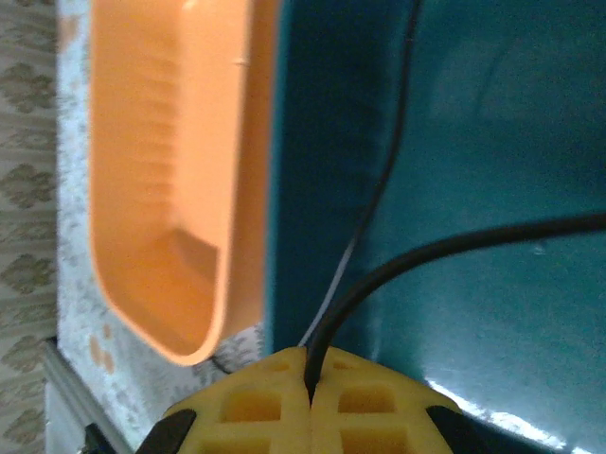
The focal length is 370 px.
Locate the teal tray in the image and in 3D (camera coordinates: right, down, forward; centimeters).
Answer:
(492, 142), at (7.3, -3.3, 14.4)

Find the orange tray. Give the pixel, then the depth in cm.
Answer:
(161, 170), 28.9 cm

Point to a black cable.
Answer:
(403, 261)

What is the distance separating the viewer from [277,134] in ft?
0.444

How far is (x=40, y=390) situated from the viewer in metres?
0.634

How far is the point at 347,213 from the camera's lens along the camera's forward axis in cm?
17.5

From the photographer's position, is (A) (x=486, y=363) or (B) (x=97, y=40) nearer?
(A) (x=486, y=363)

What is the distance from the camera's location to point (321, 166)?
0.155 m

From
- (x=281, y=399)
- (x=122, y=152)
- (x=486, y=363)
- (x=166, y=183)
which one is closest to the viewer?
(x=281, y=399)

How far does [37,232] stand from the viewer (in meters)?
0.575

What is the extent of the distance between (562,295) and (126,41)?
0.290 m

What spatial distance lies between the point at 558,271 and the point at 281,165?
10.8 cm

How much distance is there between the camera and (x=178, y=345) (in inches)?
8.00

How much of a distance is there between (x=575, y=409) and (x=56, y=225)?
0.683 meters

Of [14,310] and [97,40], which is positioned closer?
[97,40]

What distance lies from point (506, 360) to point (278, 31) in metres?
0.153

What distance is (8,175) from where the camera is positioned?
0.531 m

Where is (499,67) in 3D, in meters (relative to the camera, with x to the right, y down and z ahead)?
(0.074, -0.061, 0.140)

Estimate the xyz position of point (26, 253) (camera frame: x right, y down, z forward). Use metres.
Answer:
(-0.437, 0.041, 0.570)

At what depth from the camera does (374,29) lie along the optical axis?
15.6 cm
